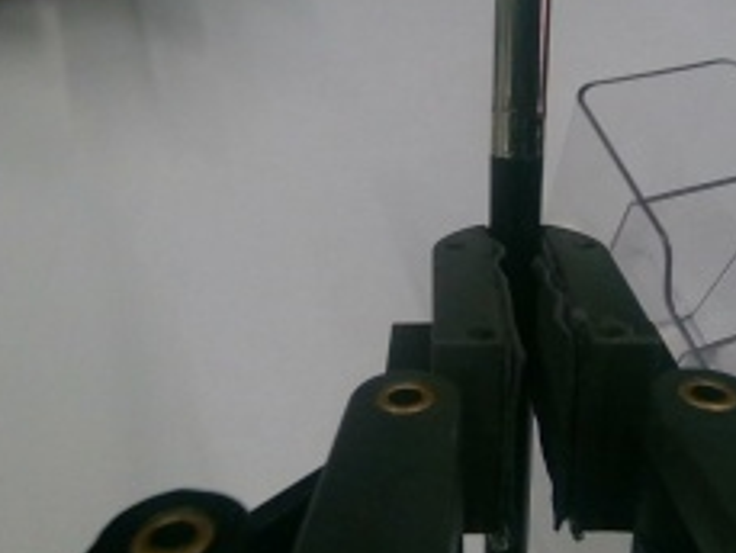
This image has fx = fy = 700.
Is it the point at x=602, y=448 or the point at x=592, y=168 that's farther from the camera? the point at x=592, y=168
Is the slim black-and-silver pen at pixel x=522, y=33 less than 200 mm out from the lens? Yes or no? yes
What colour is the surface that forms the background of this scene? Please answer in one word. White
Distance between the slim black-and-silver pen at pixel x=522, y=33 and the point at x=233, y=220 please roughly 245 mm
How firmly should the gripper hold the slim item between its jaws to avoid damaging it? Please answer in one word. Gently
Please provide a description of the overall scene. A dark robotic gripper with brass-coloured rings at its joints holds a slim black-and-silver object, which appears to be a pen, upright between its jaws. Behind it is a plain pale surface, and a thin wire frame is visible on the right. The image is dim and slightly blurred.
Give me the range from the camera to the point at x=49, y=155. roughly 333 mm
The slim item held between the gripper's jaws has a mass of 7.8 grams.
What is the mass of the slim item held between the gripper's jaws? The slim item has a mass of 7.8 grams.
